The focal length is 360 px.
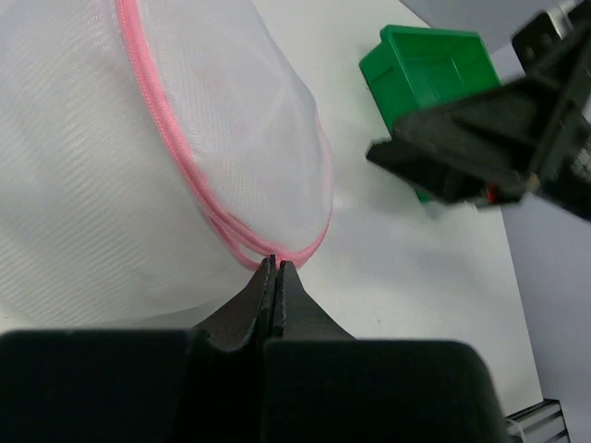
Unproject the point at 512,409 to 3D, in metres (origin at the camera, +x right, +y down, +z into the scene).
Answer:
(0.323, 0.273, 0.527)

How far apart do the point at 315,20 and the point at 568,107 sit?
13.85 inches

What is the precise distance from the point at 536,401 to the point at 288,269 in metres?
0.662

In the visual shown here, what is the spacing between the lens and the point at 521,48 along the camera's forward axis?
10.83 inches

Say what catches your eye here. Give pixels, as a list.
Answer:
- bag (139, 166)

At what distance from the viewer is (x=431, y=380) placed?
0.031 m

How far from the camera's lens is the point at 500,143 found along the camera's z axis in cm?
20.9

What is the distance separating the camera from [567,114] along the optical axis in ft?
0.672

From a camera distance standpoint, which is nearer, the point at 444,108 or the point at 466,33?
the point at 444,108

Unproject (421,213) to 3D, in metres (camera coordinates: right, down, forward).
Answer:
(0.179, -0.014, 0.506)

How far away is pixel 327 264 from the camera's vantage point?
36.7 cm

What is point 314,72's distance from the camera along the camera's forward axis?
17.23 inches

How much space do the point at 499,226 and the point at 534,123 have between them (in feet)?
1.700

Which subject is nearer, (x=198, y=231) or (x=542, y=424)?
(x=198, y=231)

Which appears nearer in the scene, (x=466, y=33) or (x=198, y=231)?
(x=198, y=231)

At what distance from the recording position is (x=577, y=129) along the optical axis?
0.218m

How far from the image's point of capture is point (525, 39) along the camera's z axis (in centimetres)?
27.2

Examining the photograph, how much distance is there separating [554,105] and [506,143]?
0.108 feet
